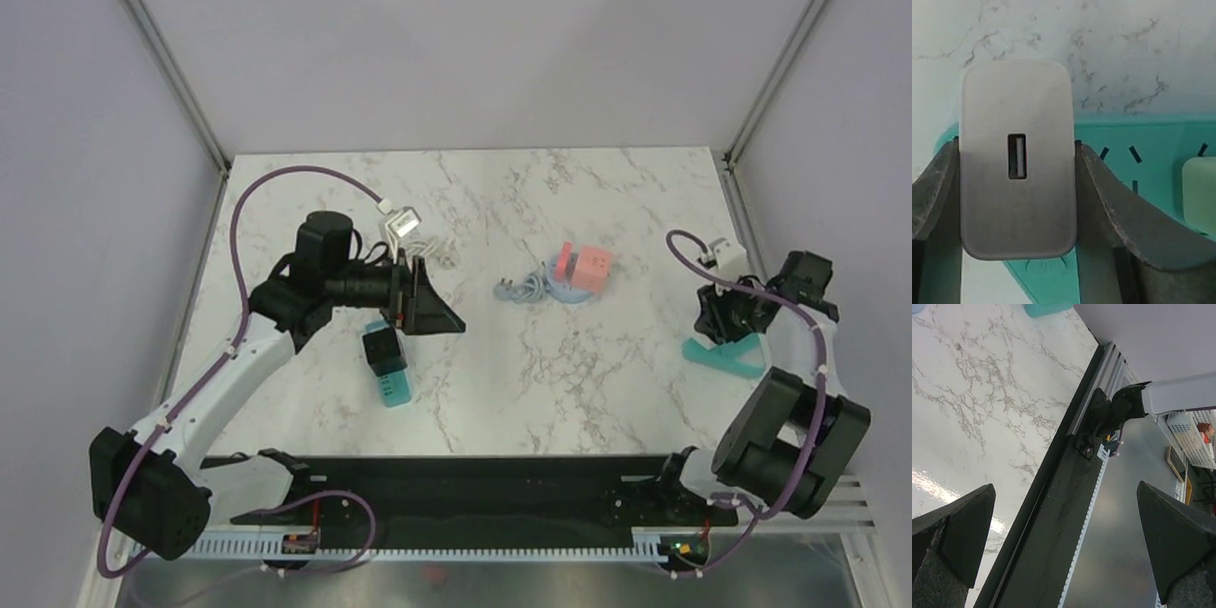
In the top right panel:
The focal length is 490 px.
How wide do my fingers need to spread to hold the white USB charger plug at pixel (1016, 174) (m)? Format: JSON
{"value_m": 0.032}
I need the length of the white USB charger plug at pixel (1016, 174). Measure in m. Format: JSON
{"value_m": 0.056}
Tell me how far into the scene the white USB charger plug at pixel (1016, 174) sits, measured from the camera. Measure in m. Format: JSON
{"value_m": 0.139}
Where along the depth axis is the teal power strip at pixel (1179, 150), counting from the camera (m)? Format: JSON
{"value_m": 0.208}
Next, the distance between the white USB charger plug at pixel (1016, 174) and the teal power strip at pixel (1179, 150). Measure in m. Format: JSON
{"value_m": 0.097}
